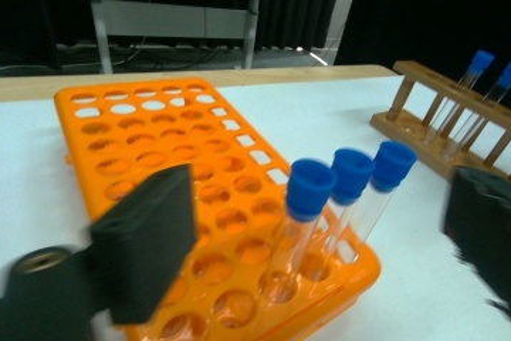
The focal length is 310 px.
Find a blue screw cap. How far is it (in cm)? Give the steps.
Location: (396, 158)
Edge pixels: (375, 187), (403, 145)
Apparent span = √((403 − 375)² + (187 − 145)²) = 50 px
Actual span ≈ 2.2 cm
Depth = focal length × actual span ÷ apparent span = 310 × 2.2 ÷ 50 = 13.6 cm
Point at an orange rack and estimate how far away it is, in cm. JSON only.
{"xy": [145, 127], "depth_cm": 22.2}
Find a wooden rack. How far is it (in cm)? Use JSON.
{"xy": [396, 122], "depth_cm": 39.4}
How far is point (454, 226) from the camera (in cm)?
8.9
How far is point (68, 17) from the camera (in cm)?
166.7
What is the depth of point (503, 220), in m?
0.071
